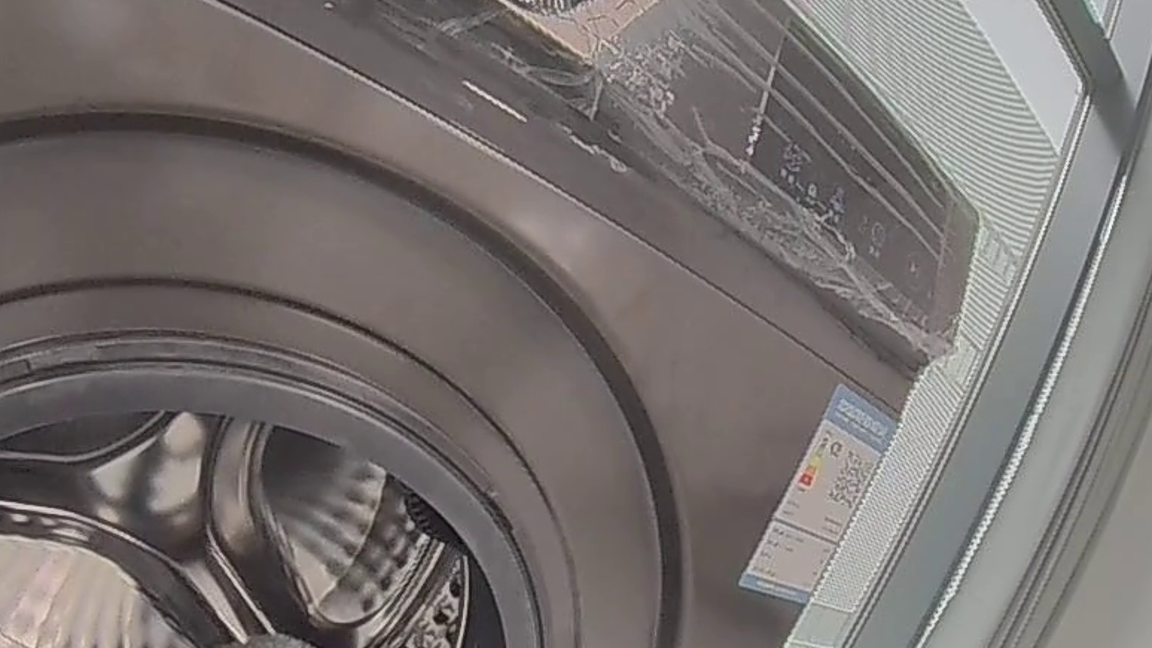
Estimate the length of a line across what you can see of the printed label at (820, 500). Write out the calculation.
Real size: about 11.3 cm
Edge pixels: (773, 594), (871, 402)
Size in pixels = sqrt((871 - 773)^2 + (594 - 402)^2) = 216 px
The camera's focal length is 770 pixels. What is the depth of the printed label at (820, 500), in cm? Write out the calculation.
Distance = focal length * real size / size in pixels = 770 * 11.3 / 216 = 40.3 cm
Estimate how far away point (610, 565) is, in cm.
34.0
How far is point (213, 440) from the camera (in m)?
0.520
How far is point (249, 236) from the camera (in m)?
0.232
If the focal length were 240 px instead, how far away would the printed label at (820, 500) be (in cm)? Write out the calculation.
Distance = focal length * real size / size in pixels = 240 * 11.3 / 216 = 12.6 cm
